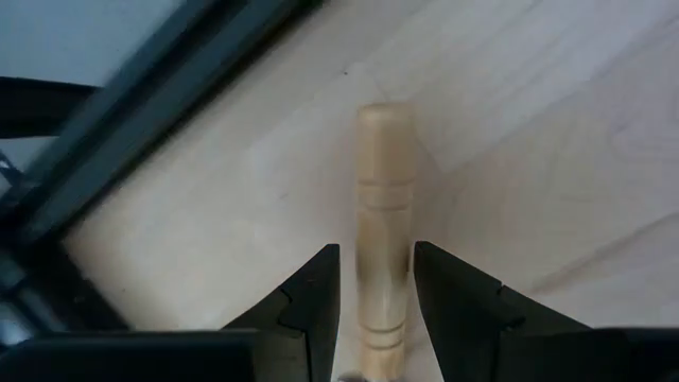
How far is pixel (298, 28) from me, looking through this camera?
about 10.0 centimeters
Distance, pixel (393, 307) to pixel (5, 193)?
about 13.4 centimeters
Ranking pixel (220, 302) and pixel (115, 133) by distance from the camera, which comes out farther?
pixel (220, 302)
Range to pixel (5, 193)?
about 11.6 centimeters
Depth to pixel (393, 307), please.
about 9.9 centimeters
